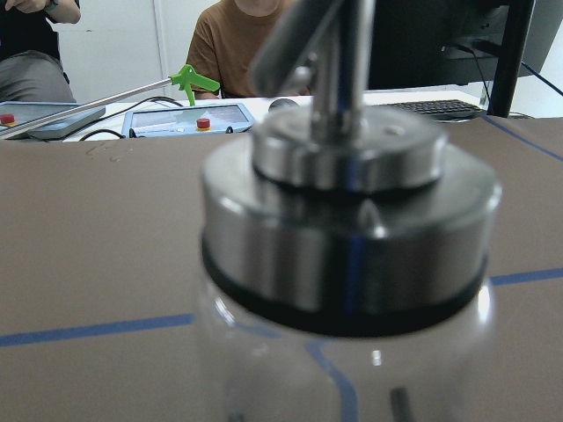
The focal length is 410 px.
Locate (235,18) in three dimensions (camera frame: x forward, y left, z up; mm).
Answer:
(1455, 169, 683)

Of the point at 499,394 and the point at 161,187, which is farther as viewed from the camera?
the point at 161,187

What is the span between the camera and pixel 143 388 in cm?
22.3

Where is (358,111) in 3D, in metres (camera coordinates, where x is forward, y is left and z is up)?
(0.356, -0.066, 0.086)

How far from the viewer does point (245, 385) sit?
227 mm

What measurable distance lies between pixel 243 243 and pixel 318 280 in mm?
60

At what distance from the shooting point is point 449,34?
760mm

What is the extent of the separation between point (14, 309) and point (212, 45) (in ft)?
4.476

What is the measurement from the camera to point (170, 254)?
33.8cm

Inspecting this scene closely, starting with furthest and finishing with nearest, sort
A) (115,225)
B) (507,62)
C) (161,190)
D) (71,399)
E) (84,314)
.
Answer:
(507,62)
(161,190)
(115,225)
(84,314)
(71,399)

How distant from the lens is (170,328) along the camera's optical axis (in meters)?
0.264

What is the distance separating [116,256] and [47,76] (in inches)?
48.91

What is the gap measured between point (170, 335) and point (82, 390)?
56mm

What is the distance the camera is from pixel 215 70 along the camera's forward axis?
4.894ft

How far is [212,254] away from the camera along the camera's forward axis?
323 millimetres

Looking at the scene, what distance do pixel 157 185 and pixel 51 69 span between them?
3.833 ft

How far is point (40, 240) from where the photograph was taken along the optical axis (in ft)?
1.167

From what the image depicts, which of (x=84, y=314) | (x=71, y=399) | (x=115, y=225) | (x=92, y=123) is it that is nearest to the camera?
(x=71, y=399)

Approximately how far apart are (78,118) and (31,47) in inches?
26.75

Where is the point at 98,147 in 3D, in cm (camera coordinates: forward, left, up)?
(56.9, 25.7, 8.7)

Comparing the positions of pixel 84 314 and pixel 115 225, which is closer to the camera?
pixel 84 314

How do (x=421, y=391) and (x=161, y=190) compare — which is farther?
(x=161, y=190)

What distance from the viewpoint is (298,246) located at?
0.267 metres
